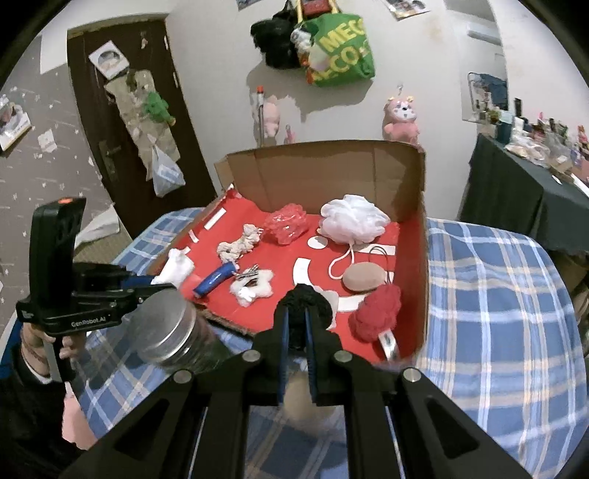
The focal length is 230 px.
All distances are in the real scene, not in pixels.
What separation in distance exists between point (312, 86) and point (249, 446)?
53.34 inches

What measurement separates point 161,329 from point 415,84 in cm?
127.2

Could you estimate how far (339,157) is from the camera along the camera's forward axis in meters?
0.325

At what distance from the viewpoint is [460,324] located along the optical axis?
198 mm

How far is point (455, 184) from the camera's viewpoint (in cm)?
100.0

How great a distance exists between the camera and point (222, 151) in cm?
146.6

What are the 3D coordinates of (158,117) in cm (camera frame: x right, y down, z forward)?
(-85.9, -87.0, 103.1)

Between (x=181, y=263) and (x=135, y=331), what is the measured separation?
3.73 inches

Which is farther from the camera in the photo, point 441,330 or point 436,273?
point 436,273

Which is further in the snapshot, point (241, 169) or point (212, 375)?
point (241, 169)

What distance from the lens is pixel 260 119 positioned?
3.589 feet

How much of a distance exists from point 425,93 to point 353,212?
103.5cm

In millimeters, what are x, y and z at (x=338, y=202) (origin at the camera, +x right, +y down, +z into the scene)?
(61, -76, 308)

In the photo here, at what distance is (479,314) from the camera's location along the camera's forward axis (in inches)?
7.71

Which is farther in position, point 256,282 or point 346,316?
point 256,282

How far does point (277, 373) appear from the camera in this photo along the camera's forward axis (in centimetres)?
7.2

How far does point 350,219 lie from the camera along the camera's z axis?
28.9 centimetres

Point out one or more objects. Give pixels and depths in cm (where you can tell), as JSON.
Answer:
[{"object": "black knitted ball", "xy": [307, 300], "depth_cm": 12.8}, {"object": "desk", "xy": [497, 294]}, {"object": "star-shaped puff", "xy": [254, 288], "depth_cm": 28.3}]
